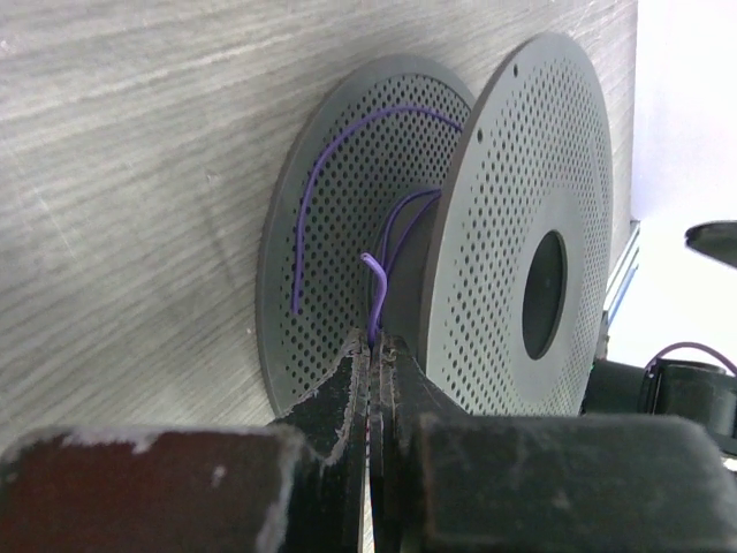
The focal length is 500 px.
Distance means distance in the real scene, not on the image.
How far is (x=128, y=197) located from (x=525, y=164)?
121mm

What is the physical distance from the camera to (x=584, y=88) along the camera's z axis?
0.200 metres

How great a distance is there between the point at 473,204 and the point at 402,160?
0.287ft

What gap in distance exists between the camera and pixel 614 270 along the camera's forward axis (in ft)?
1.981

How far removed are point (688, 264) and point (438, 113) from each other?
616mm

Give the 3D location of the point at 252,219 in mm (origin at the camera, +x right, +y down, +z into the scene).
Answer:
(-37, -18, 161)

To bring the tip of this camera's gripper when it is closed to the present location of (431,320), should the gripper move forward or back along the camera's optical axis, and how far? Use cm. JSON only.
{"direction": "back", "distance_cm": 2.2}

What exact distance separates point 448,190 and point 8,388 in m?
0.113

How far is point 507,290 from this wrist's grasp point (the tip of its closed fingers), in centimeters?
5.0

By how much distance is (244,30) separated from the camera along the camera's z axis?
149mm

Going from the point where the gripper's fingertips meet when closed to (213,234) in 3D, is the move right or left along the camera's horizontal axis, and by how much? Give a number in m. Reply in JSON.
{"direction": "left", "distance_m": 0.049}

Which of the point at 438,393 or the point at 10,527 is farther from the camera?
the point at 438,393

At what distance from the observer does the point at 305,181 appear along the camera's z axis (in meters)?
0.173

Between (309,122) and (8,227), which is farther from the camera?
(309,122)

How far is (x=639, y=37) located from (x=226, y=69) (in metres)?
0.594

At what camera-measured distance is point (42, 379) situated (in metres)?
0.119

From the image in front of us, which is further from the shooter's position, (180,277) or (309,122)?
(309,122)

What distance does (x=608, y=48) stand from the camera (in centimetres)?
46.4

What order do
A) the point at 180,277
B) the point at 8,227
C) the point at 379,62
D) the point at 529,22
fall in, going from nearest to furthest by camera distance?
1. the point at 8,227
2. the point at 180,277
3. the point at 379,62
4. the point at 529,22

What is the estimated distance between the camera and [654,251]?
701mm

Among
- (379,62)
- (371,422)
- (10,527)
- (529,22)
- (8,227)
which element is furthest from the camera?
(529,22)

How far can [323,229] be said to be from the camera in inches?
7.27

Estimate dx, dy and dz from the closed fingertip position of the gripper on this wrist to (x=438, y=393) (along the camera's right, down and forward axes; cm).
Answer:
(1.1, 0.3, -5.6)

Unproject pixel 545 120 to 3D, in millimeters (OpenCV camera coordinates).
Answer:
(63, -55, 173)

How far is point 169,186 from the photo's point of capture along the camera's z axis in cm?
13.7

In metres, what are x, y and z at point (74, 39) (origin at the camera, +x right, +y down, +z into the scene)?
(-0.067, -0.054, 0.115)
